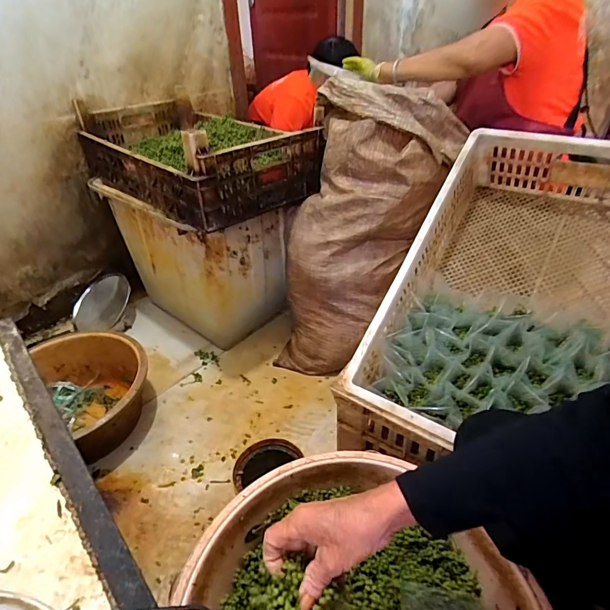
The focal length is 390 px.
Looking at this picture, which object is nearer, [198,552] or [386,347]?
[198,552]

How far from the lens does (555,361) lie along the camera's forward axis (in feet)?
2.058

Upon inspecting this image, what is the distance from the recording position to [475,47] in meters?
0.939

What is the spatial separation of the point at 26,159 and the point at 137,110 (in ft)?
1.142

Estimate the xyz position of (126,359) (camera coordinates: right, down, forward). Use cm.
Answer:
(-49.2, 15.0, 108.5)

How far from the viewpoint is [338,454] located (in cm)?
54.0

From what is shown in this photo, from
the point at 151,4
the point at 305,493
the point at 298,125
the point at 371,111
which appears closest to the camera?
the point at 305,493

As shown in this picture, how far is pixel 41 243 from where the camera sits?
1188 mm

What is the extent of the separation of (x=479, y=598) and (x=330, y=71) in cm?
122.2

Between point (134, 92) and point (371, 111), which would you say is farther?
point (134, 92)

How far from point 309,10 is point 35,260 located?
6.018 feet

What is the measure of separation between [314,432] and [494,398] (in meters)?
0.458

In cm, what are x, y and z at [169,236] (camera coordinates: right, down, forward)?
(-35.0, -17.8, 102.2)

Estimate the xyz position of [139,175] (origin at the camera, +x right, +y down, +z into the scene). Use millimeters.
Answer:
(-393, -306, 935)

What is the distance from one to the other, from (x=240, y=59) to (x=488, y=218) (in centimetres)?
111.5

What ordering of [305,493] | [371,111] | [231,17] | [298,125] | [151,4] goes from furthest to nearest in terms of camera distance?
[298,125], [231,17], [151,4], [371,111], [305,493]

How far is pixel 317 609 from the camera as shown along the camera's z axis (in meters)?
0.319

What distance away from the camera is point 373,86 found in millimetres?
839

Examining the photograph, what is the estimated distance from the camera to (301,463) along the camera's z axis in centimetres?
53.0

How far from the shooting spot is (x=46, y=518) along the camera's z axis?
14.22 inches

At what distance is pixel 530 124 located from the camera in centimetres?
110.8

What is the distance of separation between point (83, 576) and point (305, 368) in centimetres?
80.1

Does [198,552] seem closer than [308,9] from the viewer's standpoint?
Yes
